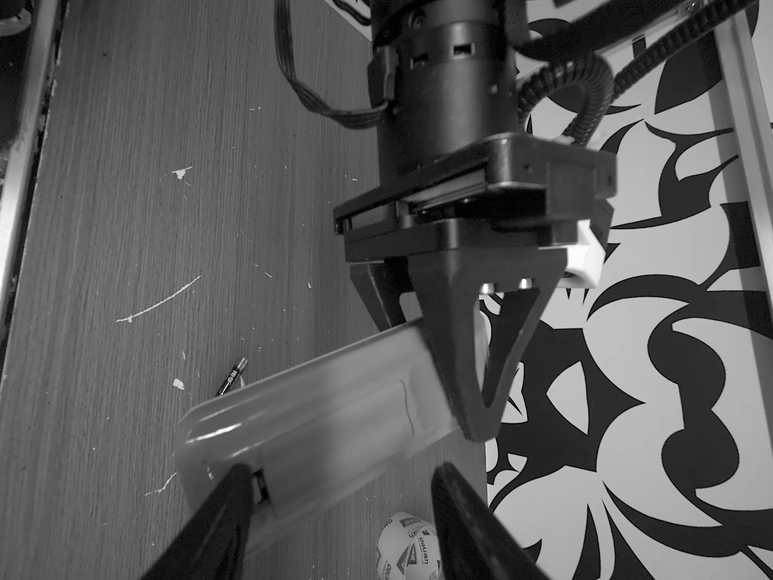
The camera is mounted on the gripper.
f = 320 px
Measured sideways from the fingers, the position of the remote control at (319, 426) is 0.7cm to the left.
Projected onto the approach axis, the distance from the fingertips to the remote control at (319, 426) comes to 1.4cm.
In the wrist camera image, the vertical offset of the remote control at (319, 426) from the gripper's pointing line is 0.4cm up.
